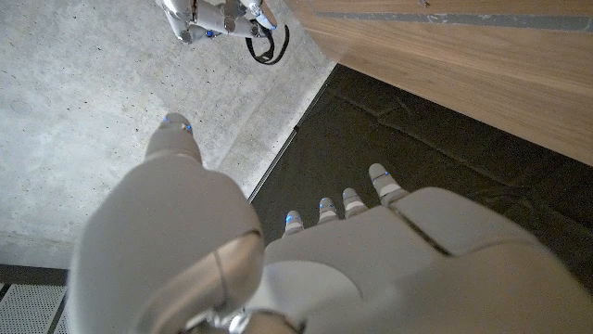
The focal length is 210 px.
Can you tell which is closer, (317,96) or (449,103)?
(449,103)

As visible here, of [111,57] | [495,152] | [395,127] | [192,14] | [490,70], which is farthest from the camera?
[111,57]

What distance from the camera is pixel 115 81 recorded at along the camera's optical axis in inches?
29.74

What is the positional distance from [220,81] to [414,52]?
0.720 meters

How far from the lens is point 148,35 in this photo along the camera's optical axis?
723 millimetres

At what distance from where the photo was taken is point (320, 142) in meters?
0.882

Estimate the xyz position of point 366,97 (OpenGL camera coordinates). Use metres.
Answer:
(0.283, 0.261, -0.783)

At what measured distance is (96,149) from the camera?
84.7 cm

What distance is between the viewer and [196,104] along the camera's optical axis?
0.887 m

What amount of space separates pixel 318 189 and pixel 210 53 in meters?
0.648

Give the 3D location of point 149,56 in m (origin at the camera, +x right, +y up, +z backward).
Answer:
(-0.520, 0.390, -0.753)

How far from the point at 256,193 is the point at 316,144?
0.439m

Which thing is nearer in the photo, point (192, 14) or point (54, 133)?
point (192, 14)

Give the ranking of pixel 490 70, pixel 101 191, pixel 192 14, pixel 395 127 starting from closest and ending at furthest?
pixel 192 14, pixel 490 70, pixel 395 127, pixel 101 191

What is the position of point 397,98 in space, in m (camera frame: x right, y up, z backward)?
(0.351, 0.224, -0.683)

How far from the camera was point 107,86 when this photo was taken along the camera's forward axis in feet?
2.483

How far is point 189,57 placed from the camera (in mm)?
797

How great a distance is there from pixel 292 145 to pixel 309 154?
15.0 cm

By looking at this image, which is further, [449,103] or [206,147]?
[206,147]

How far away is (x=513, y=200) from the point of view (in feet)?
1.355

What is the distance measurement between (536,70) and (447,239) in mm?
383

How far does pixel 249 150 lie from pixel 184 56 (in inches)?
18.28

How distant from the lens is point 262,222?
3.249ft
